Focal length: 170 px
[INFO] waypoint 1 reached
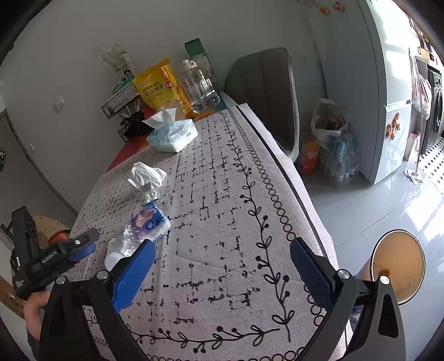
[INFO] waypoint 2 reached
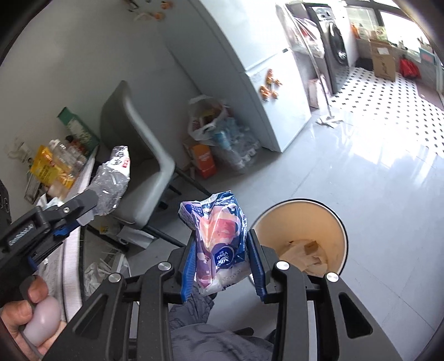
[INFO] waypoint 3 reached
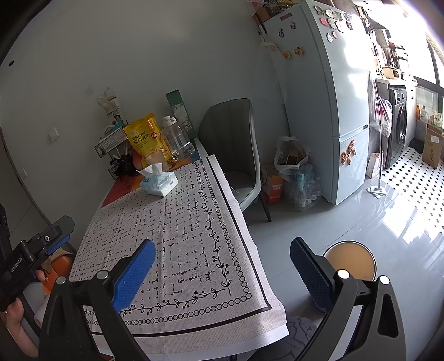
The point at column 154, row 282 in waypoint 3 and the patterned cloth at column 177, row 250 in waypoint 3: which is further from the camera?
patterned cloth at column 177, row 250 in waypoint 3
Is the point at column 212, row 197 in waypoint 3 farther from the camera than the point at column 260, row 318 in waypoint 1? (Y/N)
Y
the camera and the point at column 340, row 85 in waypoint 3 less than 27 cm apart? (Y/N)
N
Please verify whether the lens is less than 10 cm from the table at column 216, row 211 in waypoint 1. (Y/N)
N
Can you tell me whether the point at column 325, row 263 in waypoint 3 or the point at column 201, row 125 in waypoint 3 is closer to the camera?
point at column 325, row 263 in waypoint 3
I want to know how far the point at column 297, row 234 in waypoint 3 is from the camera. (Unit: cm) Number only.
109.4
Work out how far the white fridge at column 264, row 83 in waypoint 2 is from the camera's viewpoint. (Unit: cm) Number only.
71.7
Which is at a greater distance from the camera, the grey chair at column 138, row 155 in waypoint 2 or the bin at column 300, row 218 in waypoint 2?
grey chair
